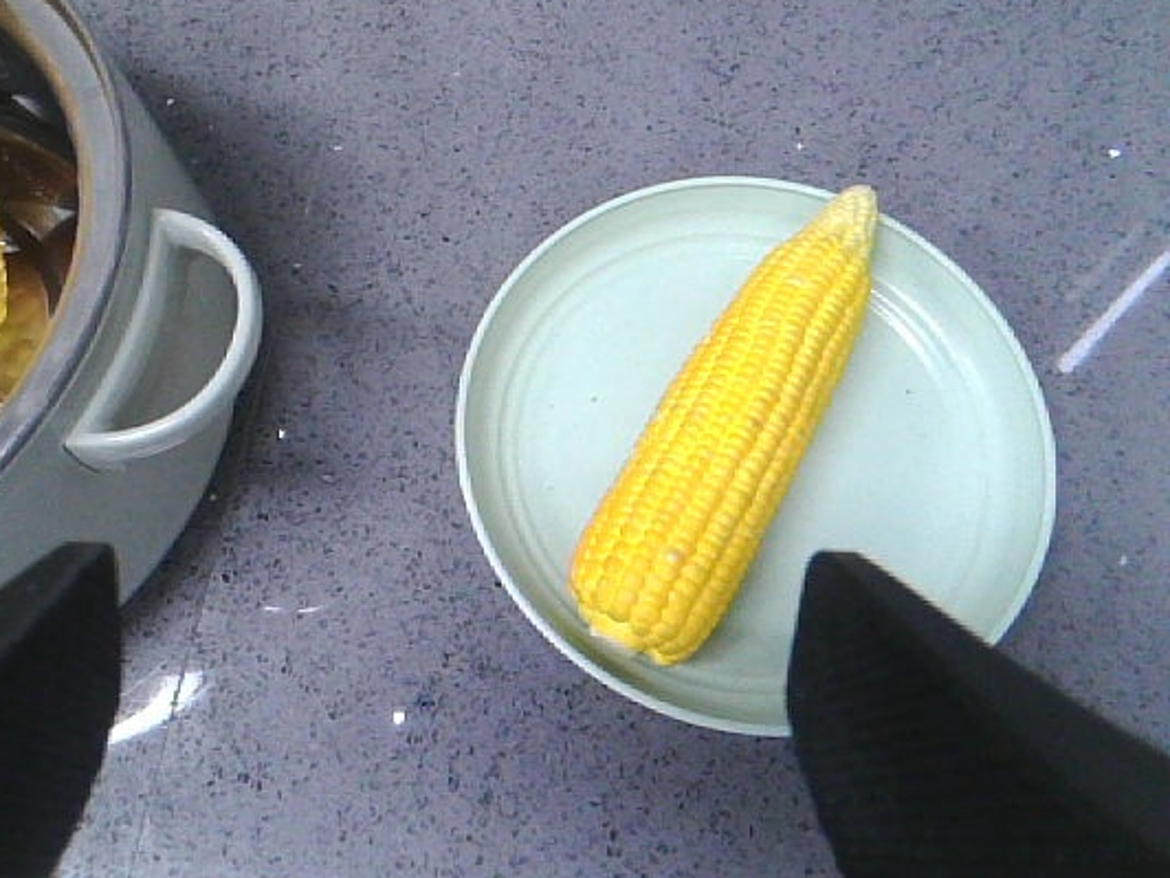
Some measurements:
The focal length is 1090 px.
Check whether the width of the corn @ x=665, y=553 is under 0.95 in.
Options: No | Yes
No
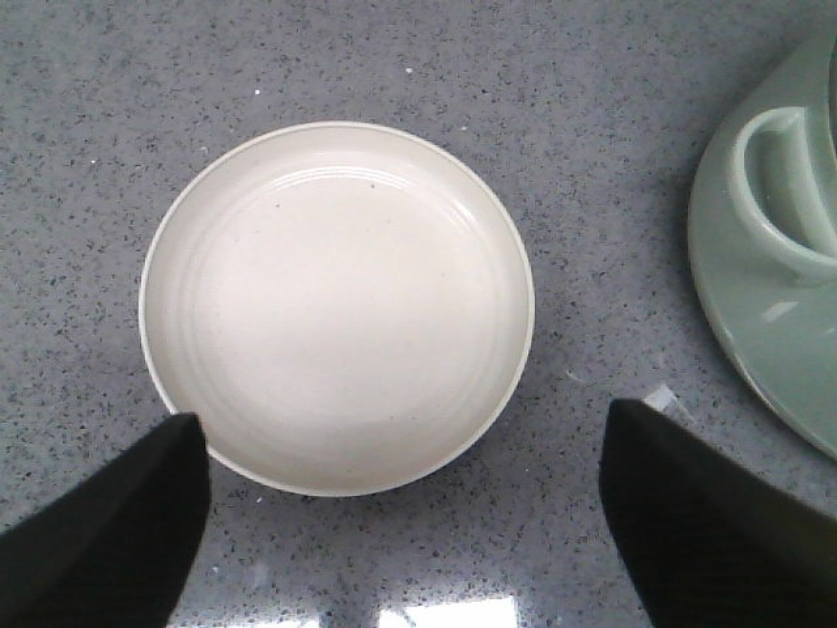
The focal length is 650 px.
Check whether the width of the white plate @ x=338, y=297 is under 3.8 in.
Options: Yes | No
No
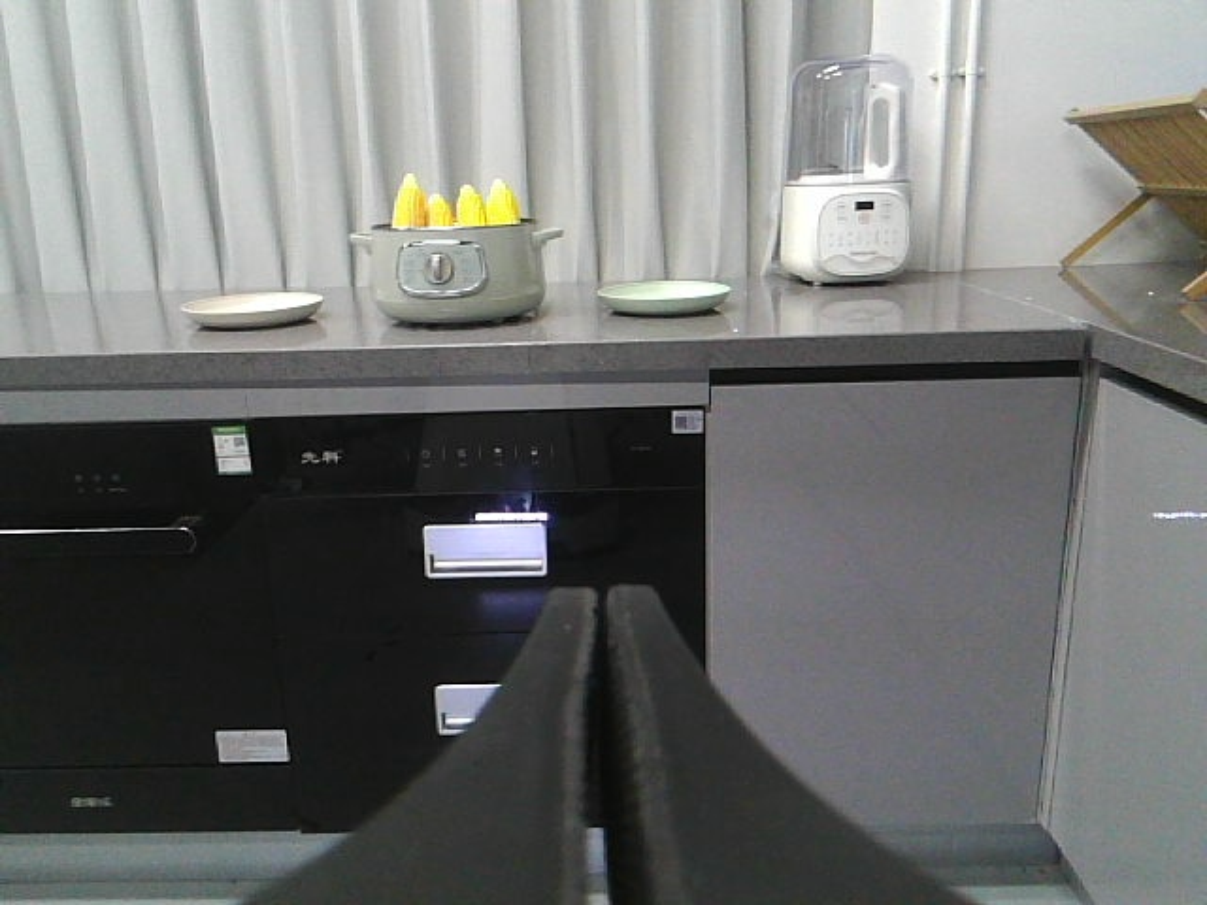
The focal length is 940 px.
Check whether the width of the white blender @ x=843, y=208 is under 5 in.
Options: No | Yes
No
